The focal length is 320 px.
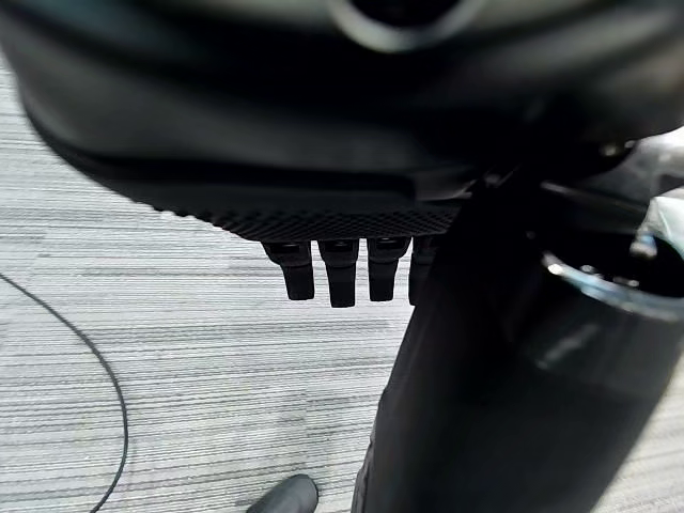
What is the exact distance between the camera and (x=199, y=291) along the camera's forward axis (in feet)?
2.160

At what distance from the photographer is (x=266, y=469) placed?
554mm

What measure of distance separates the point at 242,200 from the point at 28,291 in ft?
2.695

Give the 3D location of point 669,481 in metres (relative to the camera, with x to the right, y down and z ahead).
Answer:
(0.667, 0.454, 0.675)

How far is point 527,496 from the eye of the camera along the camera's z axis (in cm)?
6.0

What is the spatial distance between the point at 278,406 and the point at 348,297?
0.507 metres

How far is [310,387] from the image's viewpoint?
0.613 meters

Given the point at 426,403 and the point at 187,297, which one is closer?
the point at 426,403

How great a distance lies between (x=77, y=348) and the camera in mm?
578

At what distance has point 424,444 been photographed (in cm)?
6.9

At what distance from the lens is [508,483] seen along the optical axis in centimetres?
6.0

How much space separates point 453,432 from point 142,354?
0.684 m

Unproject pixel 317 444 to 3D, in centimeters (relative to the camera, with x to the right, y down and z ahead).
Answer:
(-7.1, 31.2, 57.8)

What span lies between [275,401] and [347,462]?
16.8cm

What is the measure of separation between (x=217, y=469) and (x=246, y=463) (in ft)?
0.153

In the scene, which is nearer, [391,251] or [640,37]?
[640,37]

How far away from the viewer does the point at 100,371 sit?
0.570 metres

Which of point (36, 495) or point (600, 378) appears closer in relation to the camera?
point (600, 378)

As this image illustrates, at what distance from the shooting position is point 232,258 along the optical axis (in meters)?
0.701

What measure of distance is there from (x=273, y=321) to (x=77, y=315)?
0.358 metres

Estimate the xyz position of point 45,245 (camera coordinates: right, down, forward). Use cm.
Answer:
(-63.8, -4.9, 65.8)

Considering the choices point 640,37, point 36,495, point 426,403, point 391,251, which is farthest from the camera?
point 36,495

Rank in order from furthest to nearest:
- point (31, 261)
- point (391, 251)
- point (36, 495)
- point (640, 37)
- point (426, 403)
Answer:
point (31, 261)
point (36, 495)
point (391, 251)
point (426, 403)
point (640, 37)
